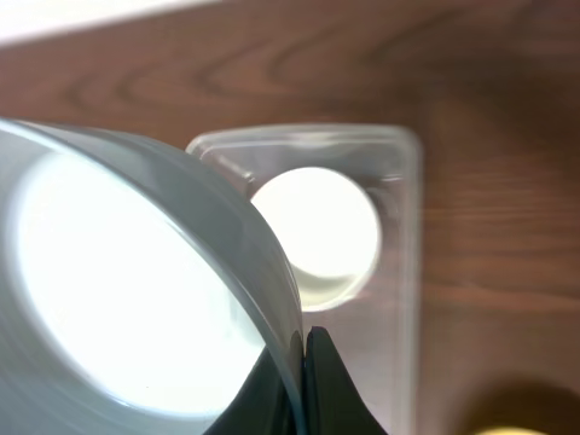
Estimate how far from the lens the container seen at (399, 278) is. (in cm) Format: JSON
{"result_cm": 33.9}
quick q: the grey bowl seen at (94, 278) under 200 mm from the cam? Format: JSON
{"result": true}
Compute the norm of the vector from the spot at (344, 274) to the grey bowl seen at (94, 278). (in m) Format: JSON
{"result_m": 0.204}
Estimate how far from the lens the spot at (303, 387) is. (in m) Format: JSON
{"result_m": 0.072}
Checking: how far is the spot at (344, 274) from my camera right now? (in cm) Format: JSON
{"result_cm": 30.9}
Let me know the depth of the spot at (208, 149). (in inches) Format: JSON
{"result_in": 16.7}
